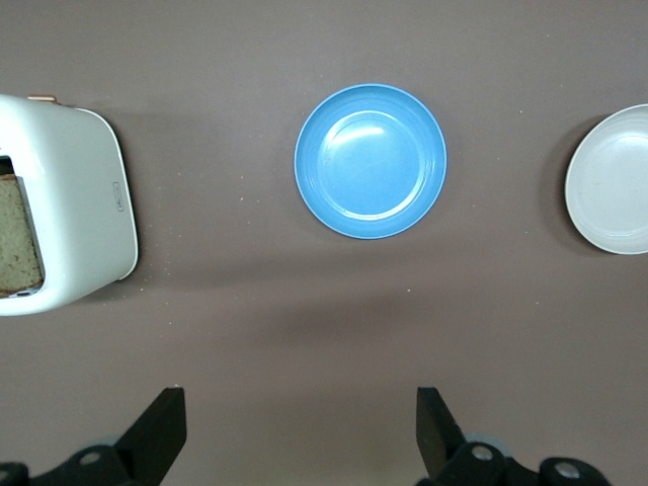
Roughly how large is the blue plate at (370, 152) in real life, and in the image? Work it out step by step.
True size ~ 19.9 cm
Edges: (370, 84), (370, 238)
Size in the image = 238 - 84 = 154 px
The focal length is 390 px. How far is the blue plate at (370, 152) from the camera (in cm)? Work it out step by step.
Depth = focal length * true size / size in the image = 390 * 19.9 / 154 = 50.4 cm
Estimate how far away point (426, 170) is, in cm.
52.4
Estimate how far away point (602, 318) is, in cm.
58.2
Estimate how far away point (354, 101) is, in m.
0.505
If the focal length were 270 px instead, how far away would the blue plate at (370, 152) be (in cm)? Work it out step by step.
Depth = focal length * true size / size in the image = 270 * 19.9 / 154 = 34.9 cm
